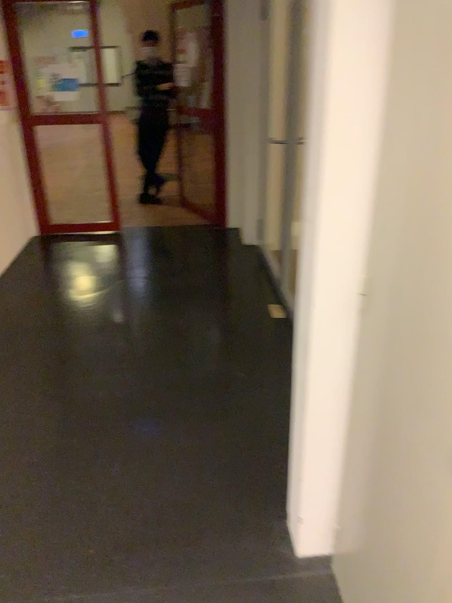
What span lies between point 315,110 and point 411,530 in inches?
34.3

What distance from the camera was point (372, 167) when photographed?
97cm

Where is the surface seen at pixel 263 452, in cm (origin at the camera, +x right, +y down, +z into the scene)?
(16, 65, 208)

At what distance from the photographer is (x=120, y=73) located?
14.4 feet

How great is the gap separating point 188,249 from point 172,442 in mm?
2572

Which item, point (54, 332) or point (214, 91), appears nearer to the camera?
point (54, 332)

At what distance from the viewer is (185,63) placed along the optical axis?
4547 millimetres

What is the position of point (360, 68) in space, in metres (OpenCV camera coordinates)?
(0.27, -0.45, 1.00)

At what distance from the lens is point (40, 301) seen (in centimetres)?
353

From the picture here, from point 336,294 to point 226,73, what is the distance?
382 cm

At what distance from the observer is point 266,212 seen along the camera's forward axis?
4.42 meters

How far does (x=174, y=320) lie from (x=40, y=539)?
1722 millimetres

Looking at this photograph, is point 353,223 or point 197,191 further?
point 197,191

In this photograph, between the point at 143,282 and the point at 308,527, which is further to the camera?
the point at 143,282

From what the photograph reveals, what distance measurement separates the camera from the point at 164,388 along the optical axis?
2545 mm

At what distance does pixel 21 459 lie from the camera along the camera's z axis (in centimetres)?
205

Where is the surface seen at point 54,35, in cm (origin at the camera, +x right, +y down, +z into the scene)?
(-145, -221, 426)

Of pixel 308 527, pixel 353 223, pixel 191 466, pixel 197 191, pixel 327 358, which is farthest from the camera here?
pixel 197 191

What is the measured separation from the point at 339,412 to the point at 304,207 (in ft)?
1.74

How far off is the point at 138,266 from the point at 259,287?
107cm

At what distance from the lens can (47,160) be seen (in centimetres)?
462

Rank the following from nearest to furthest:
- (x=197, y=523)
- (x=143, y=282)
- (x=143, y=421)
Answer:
(x=197, y=523)
(x=143, y=421)
(x=143, y=282)

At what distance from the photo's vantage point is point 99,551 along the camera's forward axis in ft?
5.40
